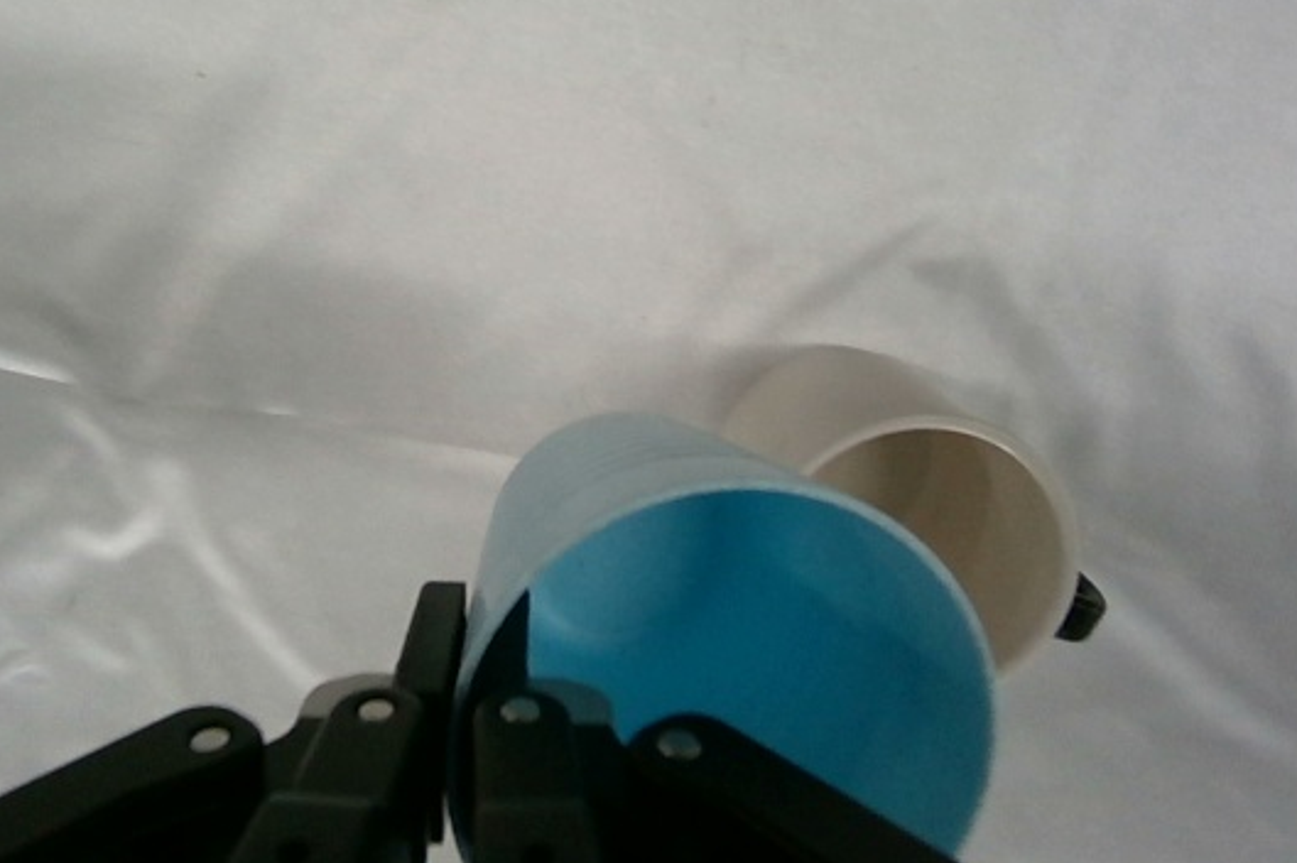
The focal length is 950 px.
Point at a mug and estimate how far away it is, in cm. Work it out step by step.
Position in the image: (942, 494)
Edges: (780, 365), (1065, 609)
Span in pixels = sqrt((1065 - 780)**2 + (609 - 365)**2) = 375 px
True span ~ 11.7 cm
Depth = focal length * true span / span in pixels = 950 * 11.7 / 375 = 29.6 cm
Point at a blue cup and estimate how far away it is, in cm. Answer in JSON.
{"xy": [722, 650], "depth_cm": 20.0}
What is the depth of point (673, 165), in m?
0.330
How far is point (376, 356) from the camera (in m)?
0.348
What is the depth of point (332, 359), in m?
0.348
